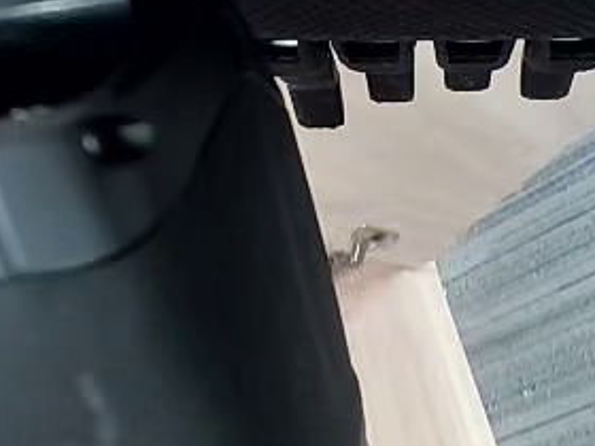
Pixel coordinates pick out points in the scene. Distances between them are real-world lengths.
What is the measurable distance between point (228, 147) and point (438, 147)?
0.459m

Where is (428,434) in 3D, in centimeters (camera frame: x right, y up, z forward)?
(12.9, -21.1, 62.5)

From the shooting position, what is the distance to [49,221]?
2.04 inches

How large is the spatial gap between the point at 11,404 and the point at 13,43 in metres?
0.029

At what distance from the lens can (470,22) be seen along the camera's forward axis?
68mm

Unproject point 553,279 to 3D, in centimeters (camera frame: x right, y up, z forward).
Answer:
(25.8, -5.7, 61.4)

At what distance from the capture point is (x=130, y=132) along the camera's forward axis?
52 millimetres

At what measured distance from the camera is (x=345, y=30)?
7.3 centimetres

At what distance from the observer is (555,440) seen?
0.583m

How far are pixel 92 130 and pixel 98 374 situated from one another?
0.79 inches

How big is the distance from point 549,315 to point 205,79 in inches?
24.43

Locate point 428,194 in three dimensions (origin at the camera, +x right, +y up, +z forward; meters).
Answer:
(0.115, 0.026, 0.558)

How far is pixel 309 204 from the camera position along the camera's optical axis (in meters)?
0.074

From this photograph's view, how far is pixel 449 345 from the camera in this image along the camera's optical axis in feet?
2.159

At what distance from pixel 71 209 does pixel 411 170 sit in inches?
18.85

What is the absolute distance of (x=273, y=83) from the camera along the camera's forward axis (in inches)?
2.66

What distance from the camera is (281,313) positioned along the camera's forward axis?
6.4 centimetres
